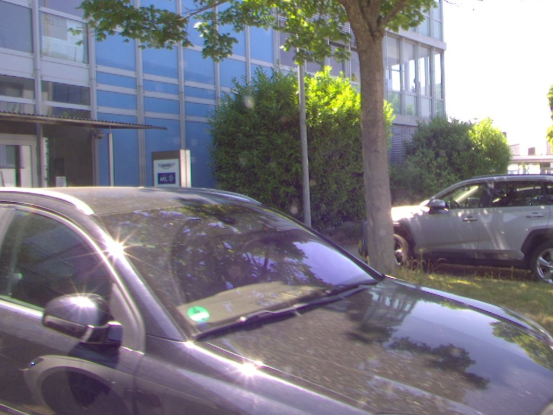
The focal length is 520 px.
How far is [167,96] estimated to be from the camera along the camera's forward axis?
13849mm

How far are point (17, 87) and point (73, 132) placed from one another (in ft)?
4.65

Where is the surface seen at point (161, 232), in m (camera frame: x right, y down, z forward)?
(-0.49, 0.10, 2.42)

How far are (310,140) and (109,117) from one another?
4.70m

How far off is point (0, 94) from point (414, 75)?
1664 cm

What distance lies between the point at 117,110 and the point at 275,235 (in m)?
11.0

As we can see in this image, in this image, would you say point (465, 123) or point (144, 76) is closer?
point (144, 76)

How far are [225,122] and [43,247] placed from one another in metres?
10.2

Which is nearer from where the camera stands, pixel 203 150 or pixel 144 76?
pixel 144 76

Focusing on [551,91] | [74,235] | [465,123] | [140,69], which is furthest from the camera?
[551,91]

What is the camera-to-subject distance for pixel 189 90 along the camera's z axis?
47.1 ft

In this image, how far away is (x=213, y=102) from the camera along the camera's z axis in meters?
14.9

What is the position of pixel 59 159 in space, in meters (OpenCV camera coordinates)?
(-6.01, -1.34, 16.01)

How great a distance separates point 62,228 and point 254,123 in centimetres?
980

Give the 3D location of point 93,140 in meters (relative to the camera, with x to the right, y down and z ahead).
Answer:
(-3.98, -1.45, 12.41)

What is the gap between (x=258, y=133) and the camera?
11811 millimetres

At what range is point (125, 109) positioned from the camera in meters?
13.0

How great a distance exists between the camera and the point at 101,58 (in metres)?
12.6

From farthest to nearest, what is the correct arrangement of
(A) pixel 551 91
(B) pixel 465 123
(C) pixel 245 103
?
1. (A) pixel 551 91
2. (B) pixel 465 123
3. (C) pixel 245 103

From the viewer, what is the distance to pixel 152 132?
13.6m

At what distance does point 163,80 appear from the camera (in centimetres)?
1378

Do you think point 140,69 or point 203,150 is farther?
point 203,150

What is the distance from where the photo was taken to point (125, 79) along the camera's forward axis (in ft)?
42.7
